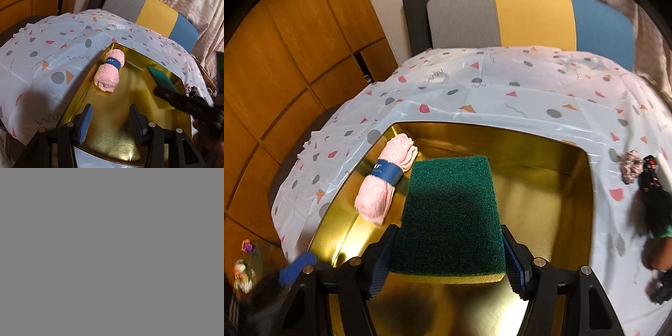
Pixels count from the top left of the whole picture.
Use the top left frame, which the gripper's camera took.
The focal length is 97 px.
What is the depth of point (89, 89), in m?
0.21
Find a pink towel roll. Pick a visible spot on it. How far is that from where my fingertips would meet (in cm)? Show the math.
Where the fingertips would meet: pixel (110, 105), depth ≈ 13.1 cm
Pink towel roll: pixel (109, 72), depth ≈ 20.6 cm
Forward = object depth − fingertip depth = 20.6 − 13.1 = 7.5 cm
Right of the fingertips ≈ -0.1 cm
Down from the fingertips ≈ -5.0 cm
Total distance = √(forward² + right² + down²) = √(7.5² + (-0.1)² + (-5.0)²) = 9.0 cm
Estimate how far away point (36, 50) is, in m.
0.23
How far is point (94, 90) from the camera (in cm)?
21.1
